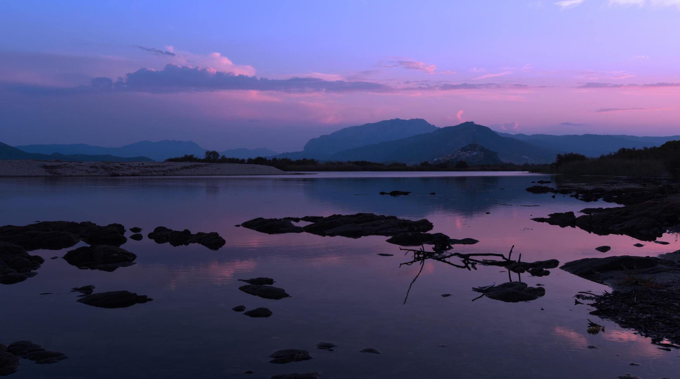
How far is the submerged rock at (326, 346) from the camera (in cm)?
684.0
